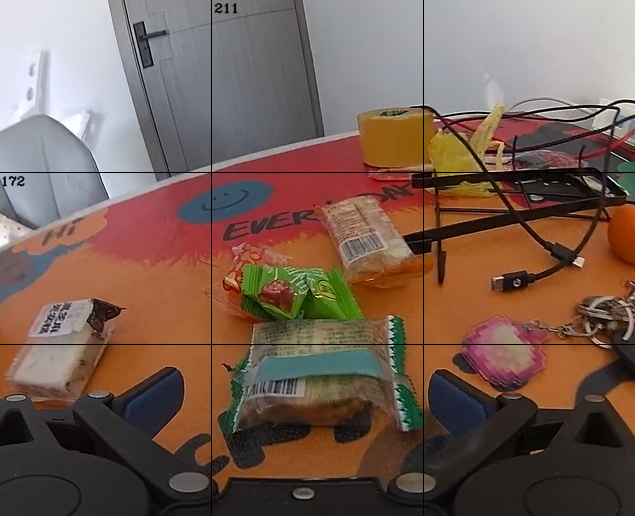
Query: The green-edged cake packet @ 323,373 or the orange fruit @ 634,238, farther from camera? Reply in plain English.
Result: Farther: the orange fruit
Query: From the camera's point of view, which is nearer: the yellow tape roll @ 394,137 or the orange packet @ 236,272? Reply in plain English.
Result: Should be the orange packet.
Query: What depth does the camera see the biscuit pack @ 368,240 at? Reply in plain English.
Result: The biscuit pack @ 368,240 sits about 22.6 cm away.
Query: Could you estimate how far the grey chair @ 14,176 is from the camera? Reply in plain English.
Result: The grey chair @ 14,176 sits about 72.0 cm away.
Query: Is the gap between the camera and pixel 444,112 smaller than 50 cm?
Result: No
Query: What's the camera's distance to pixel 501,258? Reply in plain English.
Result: That's 23.4 cm.
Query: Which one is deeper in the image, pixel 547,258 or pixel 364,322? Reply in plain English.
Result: Farther: pixel 547,258
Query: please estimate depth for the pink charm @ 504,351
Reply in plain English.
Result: 16.8 cm.
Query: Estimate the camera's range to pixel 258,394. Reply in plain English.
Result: About 14.9 cm.
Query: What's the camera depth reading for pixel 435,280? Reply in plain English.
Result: 22.6 cm, roughly.
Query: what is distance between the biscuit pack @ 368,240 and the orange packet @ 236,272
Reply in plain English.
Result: 7.8 cm or so.
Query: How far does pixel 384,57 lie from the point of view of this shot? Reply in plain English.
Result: Approximately 110.0 cm.
